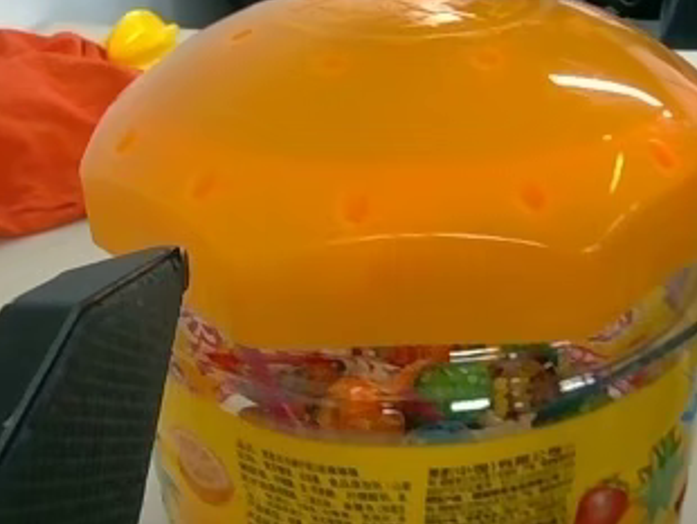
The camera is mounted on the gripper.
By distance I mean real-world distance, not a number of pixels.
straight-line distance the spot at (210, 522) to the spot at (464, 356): 7 cm
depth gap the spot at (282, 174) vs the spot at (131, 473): 5 cm
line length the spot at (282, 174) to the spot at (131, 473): 6 cm
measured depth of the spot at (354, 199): 13 cm
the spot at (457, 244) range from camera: 13 cm
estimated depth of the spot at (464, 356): 14 cm
